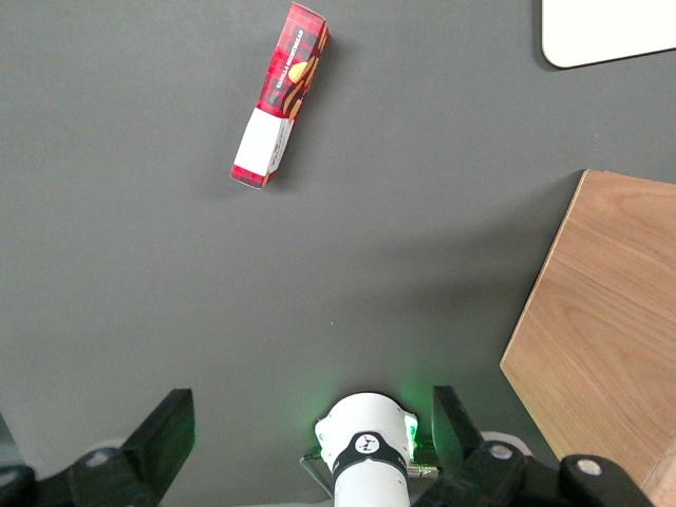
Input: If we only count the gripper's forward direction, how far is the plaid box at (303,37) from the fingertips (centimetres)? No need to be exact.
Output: Approx. 34cm.
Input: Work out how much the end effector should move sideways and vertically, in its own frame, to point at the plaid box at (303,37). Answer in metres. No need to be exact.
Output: You'd move 0.03m left and 0.25m up.
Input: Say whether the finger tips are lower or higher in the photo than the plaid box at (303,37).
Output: The finger tips are lower in the photo.
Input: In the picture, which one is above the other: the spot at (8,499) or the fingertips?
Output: The fingertips appear above the spot at (8,499) in the picture.
